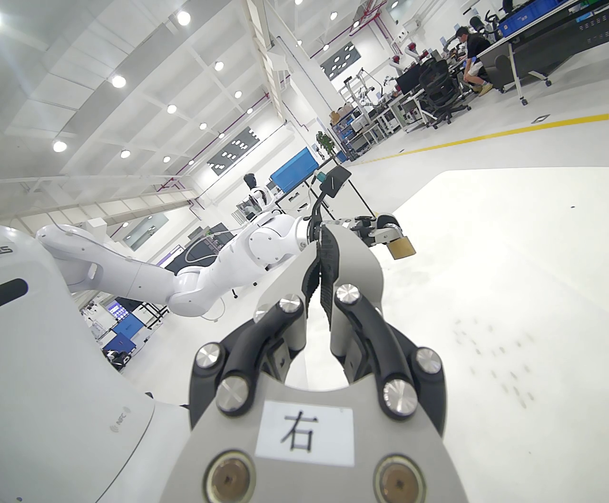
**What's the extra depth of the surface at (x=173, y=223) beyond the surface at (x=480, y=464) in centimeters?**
The surface at (x=173, y=223) is 558.9 centimetres farther back.

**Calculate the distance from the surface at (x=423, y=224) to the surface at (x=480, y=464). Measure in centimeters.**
Approximately 44.6 centimetres.

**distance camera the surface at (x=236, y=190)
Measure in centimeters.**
Approximately 596.5 centimetres.

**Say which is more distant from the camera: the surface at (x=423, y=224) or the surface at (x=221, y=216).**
The surface at (x=221, y=216) is farther.

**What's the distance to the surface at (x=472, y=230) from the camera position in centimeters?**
Approximately 41.7 centimetres.

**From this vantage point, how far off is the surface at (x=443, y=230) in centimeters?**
The camera is 47.9 centimetres from the surface at (x=443, y=230).

